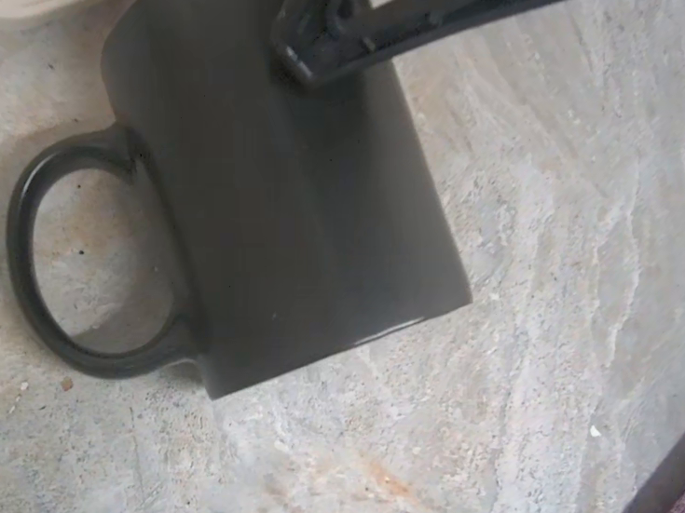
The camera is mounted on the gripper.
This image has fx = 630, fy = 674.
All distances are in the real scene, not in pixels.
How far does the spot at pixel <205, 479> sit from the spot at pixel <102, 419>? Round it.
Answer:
about 0.04 meters
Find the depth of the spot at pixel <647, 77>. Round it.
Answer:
about 0.43 meters
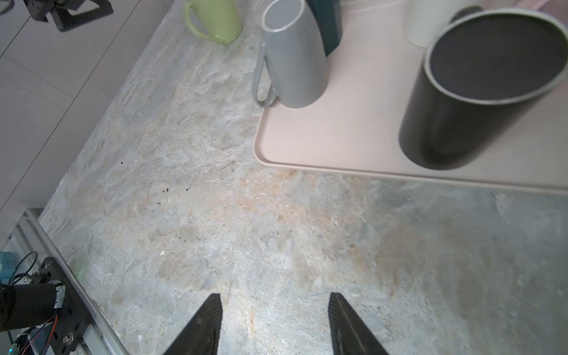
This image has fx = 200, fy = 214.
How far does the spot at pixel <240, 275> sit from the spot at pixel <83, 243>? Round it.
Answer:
about 0.38 meters
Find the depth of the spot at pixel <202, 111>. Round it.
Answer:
about 0.40 meters
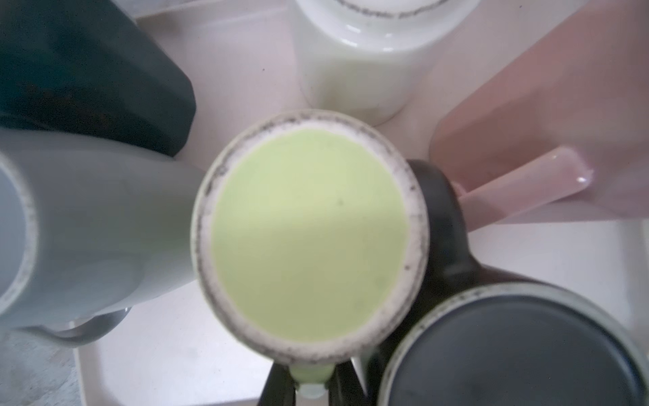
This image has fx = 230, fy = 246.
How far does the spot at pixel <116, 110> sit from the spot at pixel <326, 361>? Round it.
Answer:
about 0.15 meters
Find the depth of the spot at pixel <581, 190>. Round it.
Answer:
about 0.08 meters
